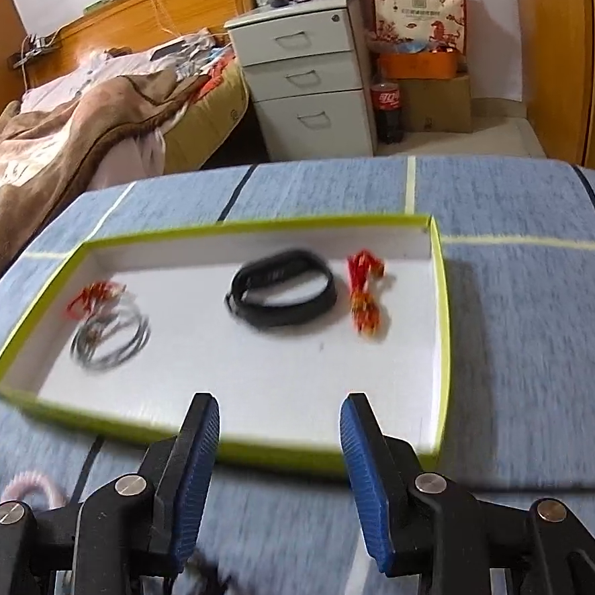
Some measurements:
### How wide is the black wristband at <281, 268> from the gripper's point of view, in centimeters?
6.9 centimeters

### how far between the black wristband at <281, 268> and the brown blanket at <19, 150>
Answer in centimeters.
136.2 centimeters

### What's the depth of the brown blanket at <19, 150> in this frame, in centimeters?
116.0 centimeters

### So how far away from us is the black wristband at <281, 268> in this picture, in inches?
10.3 inches

